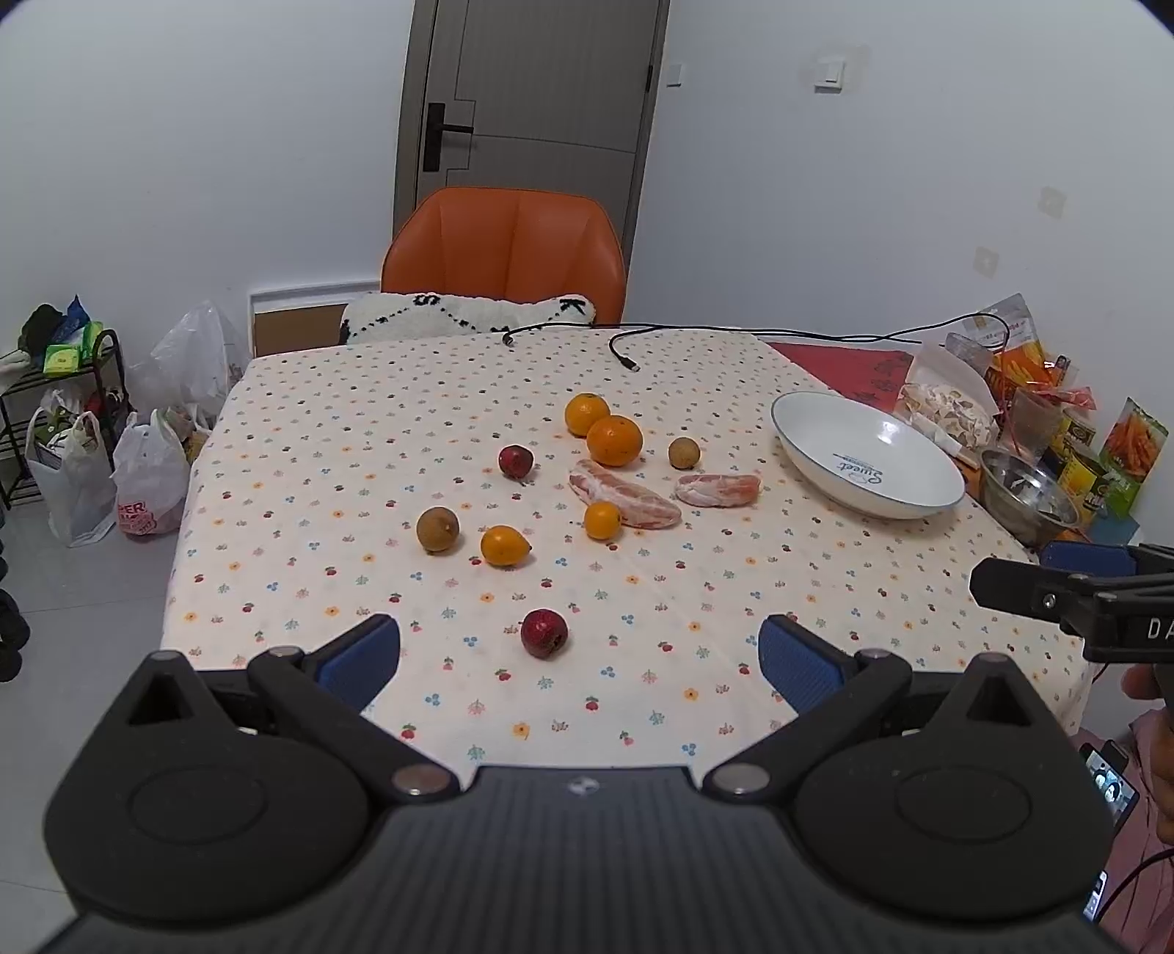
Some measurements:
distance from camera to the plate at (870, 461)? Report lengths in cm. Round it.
Estimated at 51 cm.

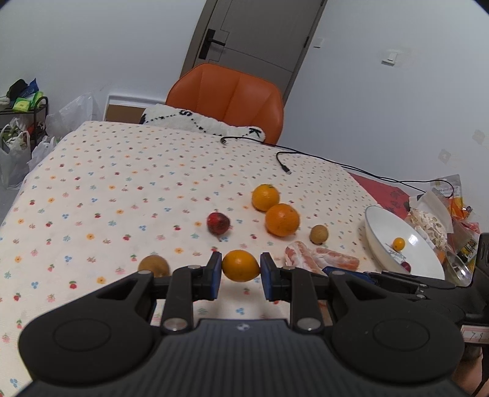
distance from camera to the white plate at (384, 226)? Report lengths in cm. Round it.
Estimated at 39 cm.

